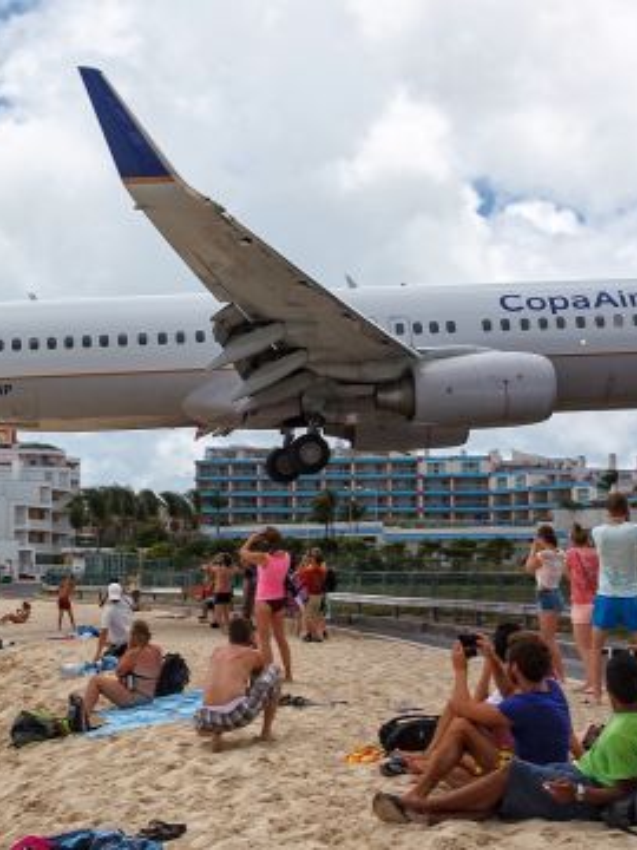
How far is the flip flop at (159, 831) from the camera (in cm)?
814.1
